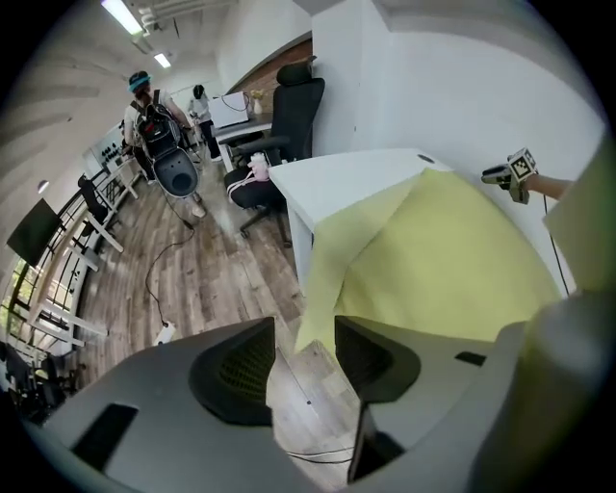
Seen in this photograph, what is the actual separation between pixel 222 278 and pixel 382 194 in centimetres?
109.0

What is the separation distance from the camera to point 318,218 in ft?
0.642

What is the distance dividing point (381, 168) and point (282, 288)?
2.769 feet

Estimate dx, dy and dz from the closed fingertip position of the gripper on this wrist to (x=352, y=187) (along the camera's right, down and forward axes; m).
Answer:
(0.077, -0.159, 0.132)

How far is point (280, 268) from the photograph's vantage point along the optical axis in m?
1.012

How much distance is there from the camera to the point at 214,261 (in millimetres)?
1052

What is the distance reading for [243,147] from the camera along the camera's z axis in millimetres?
516

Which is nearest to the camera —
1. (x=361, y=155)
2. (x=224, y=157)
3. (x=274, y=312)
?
(x=361, y=155)

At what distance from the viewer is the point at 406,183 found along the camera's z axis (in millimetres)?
251

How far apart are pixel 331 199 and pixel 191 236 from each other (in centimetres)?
155.0

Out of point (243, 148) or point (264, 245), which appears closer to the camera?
point (243, 148)

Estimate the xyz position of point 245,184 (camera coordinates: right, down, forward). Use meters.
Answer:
(-0.387, -0.405, 0.868)

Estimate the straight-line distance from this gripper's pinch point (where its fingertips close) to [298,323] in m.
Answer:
0.789

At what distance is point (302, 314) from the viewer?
32.41 inches

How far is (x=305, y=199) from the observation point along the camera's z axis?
220 mm

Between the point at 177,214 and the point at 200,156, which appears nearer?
the point at 177,214

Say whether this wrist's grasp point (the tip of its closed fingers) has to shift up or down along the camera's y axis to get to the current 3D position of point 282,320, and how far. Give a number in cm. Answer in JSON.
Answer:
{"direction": "down", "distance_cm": 38.5}

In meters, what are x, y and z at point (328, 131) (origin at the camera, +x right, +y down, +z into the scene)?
(0.149, -0.732, 0.777)

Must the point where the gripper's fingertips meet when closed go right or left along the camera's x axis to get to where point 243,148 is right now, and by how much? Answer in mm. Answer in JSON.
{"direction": "left", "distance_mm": 269}

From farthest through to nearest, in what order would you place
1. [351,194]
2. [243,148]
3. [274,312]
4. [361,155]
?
[274,312], [243,148], [361,155], [351,194]

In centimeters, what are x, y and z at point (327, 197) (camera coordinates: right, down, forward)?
(3.6, -7.7, 22.3)

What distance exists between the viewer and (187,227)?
1307 millimetres

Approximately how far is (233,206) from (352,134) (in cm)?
134.8

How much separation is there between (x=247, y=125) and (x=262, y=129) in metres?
0.120

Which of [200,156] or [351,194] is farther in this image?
[200,156]

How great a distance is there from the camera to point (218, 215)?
1.402m

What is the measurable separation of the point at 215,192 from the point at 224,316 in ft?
5.408
